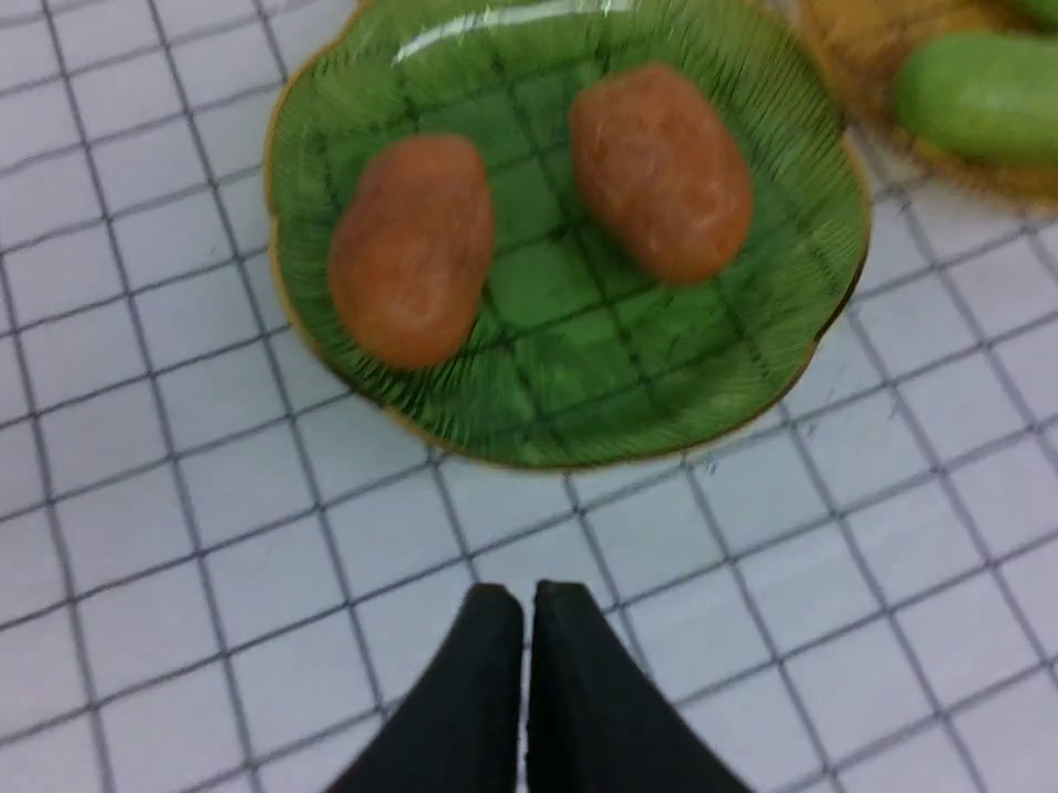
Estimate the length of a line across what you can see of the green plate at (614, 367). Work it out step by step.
Physical span ≈ 24.4 cm
Edges: (273, 234), (868, 234)
Apparent span = 868 - 273 = 595 px
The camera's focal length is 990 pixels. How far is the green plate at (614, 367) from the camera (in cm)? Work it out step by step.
Depth = focal length · physical span / apparent span = 990 · 24.4 / 595 = 40.6 cm
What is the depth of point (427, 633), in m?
0.37
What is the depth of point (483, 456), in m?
0.37
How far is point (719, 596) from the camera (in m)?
0.39
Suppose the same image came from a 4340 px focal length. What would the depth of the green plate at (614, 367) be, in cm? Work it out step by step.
Depth = focal length · physical span / apparent span = 4340 · 24.4 / 595 = 178.0 cm
